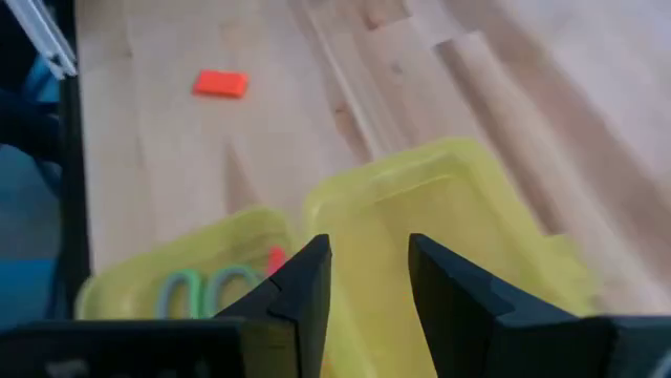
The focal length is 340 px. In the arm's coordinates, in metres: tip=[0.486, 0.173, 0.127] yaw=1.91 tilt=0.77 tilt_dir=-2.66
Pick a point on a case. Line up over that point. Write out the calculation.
Case: at (461, 231)
Spot straight below the gripper: (385, 294)
Gap right in the image ≈ 0.055 m
Gap up in the image ≈ 0.042 m
Image right, in the arm's axes = (cos(yaw), sin(yaw)) = (cos(1.91), sin(1.91)) = (-0.333, 0.943)
Image up, in the arm's axes = (-sin(yaw), cos(yaw)) = (-0.943, -0.333)
Move = gap right × image right + gap up × image up = 0.055 × (-0.333, 0.943) + 0.042 × (-0.943, -0.333) = (-0.058, 0.038) m
Target = tip + move = (0.486, 0.173) + (-0.058, 0.038) = (0.428, 0.211) m
Length of the move = √((-0.058)² + 0.038²) = 0.069 m
Lined up before moving (within 0.02 m)? 0.069 ≥ 0.02, so no
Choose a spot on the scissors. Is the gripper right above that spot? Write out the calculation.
Scissors: at (208, 289)
Spot straight below the gripper: (385, 294)
Gap right in the image ≈ -0.123 m
Gap up in the image ≈ 0.003 m
Image right, in the arm's axes = (cos(yaw), sin(yaw)) = (cos(1.91), sin(1.91)) = (-0.333, 0.943)
Image up, in the arm's axes = (-sin(yaw), cos(yaw)) = (-0.943, -0.333)
Move = gap right × image right + gap up × image up = -0.123 × (-0.333, 0.943) + 0.003 × (-0.943, -0.333) = (0.038, -0.117) m
Target = tip + move = (0.486, 0.173) + (0.038, -0.117) = (0.524, 0.056) m
Length of the move = √(0.038² + (-0.117)²) = 0.123 m
Lined up (within 0.02 m)? 0.123 ≥ 0.02, so no
